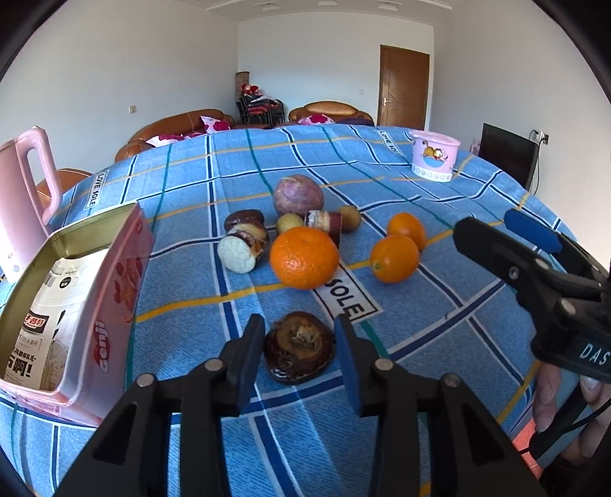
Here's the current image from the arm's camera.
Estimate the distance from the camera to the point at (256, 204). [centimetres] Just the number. 26.5
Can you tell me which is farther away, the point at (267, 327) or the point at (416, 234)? point at (416, 234)
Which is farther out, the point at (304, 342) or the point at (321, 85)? point at (321, 85)
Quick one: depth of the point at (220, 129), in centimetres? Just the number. 254.9
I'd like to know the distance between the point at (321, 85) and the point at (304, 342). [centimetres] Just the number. 436.6
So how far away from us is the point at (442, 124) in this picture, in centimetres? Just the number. 279.2
